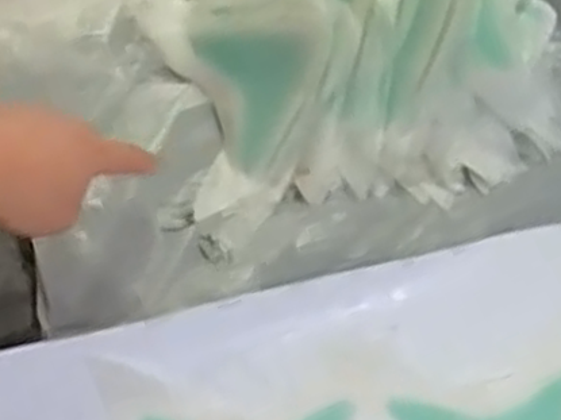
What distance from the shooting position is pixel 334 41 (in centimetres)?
64.6

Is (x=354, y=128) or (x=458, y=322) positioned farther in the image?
(x=354, y=128)

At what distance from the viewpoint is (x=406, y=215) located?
641 mm

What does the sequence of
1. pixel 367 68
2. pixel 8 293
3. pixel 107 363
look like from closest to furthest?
pixel 107 363 → pixel 8 293 → pixel 367 68

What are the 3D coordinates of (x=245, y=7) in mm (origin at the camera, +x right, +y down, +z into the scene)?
(-26, -146, 697)

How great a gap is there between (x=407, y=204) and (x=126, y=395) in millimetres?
236

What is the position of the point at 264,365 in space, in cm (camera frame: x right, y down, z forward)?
(-0.9, 9.1, 55.1)

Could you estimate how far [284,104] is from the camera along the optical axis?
25.70 inches

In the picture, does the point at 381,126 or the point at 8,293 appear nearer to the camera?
the point at 8,293

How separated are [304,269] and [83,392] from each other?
0.16 metres

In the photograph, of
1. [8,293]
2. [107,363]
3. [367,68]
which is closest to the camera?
[107,363]

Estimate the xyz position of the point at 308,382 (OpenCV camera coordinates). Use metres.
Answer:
(0.017, 0.101, 0.553)

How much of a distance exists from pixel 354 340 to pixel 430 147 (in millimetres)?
169

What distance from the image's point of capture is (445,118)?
667 mm

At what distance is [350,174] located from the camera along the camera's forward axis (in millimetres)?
653

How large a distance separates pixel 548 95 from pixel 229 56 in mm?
229

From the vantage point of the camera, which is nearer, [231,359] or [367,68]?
[231,359]

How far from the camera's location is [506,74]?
0.68m

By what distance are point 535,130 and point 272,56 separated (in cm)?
19.1

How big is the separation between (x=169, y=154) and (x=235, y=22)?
0.369 feet

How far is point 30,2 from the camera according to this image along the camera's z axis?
2.375 feet

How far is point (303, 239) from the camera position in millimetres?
610

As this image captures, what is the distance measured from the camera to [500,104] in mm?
672
